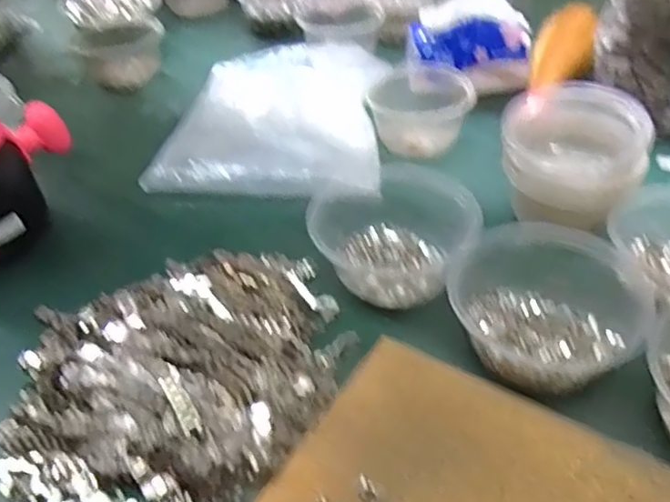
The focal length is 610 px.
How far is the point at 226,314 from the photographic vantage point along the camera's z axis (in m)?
0.437

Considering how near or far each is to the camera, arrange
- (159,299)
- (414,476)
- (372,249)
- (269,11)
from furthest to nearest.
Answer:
(269,11) > (372,249) > (159,299) > (414,476)

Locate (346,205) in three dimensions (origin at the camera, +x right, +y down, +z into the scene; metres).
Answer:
(0.011, -0.040, 0.553)

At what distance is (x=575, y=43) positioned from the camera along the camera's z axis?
0.730 m

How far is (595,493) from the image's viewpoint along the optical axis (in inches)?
14.27

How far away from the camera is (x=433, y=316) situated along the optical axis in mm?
503

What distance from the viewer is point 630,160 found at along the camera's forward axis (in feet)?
1.627

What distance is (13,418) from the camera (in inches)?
16.46

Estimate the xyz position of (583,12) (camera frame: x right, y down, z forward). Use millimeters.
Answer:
(310, -297, 757)

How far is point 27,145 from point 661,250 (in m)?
0.556

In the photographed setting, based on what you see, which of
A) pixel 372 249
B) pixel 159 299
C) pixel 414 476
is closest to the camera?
pixel 414 476

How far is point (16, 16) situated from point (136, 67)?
27.7 centimetres

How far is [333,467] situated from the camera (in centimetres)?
37.8

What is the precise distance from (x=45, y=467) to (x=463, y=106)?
19.24 inches

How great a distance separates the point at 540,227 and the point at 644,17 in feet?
0.975

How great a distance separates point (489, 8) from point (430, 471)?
538 millimetres

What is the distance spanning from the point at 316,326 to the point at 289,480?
13.6 centimetres

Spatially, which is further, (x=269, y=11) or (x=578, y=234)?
(x=269, y=11)

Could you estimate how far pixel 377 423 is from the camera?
1.328 ft

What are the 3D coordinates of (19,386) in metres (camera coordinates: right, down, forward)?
(-0.234, 0.102, 0.467)

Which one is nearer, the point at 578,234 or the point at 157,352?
the point at 157,352

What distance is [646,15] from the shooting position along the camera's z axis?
608mm
